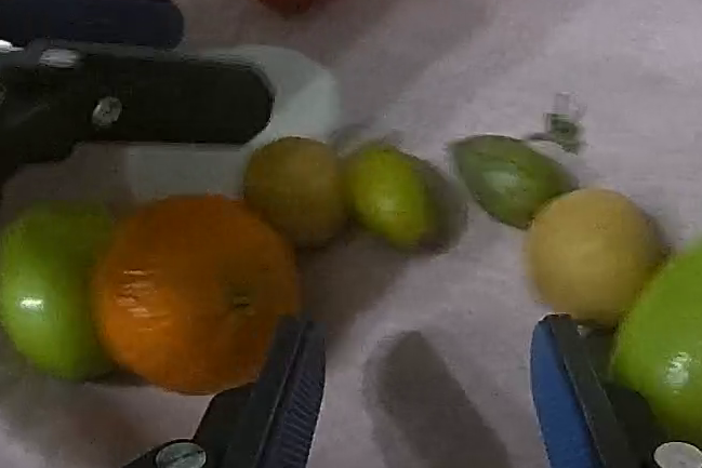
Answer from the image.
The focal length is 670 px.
- Check this for me: is the tan round fruit near column 295, row 189 narrower than 50 millimetres?
- Yes.
- Assuming the camera doesn't move, which way should the orange fruit near column 193, row 278 be pushed sideways so it sits in the horizontal centre of the image?
- Right.
- For moving the orange fruit near column 193, row 278 to the tan round fruit near column 295, row 189, state the direction in the image: up or down.
- Up.
